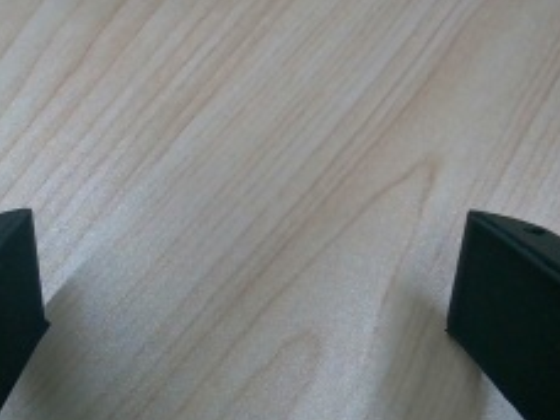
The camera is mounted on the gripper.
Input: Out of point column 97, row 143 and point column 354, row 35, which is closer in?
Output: point column 97, row 143
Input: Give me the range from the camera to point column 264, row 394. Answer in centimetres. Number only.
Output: 9.6
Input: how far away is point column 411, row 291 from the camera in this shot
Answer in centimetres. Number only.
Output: 10.9
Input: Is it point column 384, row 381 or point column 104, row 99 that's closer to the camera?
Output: point column 384, row 381
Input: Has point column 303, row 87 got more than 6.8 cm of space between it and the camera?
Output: Yep
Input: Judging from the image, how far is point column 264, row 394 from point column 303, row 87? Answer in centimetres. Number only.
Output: 7.3
